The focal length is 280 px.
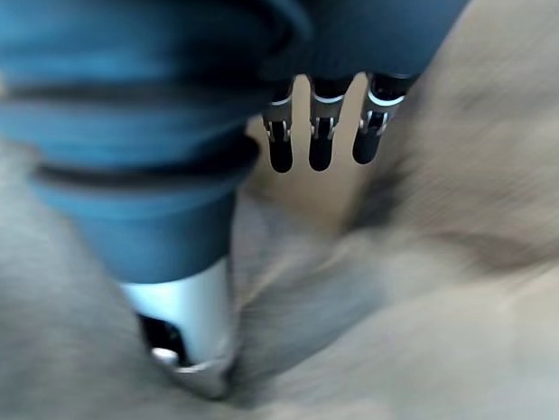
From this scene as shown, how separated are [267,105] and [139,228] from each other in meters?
0.05

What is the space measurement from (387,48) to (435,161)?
29.5 centimetres

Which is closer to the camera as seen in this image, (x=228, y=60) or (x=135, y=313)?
(x=228, y=60)

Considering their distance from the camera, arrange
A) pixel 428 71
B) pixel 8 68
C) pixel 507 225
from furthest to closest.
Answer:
1. pixel 428 71
2. pixel 507 225
3. pixel 8 68

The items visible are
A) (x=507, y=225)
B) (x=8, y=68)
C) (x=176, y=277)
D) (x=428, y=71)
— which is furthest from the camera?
(x=428, y=71)

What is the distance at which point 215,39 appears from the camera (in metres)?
0.06

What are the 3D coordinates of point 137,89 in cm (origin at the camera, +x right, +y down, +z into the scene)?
(-2.7, -2.3, 5.4)

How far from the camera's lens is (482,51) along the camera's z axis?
1.098ft

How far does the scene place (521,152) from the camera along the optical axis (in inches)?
11.55

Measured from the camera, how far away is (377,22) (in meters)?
0.07

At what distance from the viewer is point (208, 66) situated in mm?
59

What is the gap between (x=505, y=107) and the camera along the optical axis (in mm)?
311

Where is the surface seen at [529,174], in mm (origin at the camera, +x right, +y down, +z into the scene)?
(239, -33, 285)

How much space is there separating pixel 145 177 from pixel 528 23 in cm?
43.4

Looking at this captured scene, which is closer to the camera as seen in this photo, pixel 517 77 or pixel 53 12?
pixel 53 12

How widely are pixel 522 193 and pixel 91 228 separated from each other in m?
0.35

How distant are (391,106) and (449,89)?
0.26m

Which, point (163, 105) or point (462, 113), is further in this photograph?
point (462, 113)

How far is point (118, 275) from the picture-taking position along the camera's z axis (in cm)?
7.6

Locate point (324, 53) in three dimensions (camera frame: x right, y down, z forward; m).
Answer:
(0.011, -0.040, 0.075)

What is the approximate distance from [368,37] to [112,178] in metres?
0.07

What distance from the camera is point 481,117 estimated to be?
319 millimetres

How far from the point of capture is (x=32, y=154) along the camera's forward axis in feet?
0.31
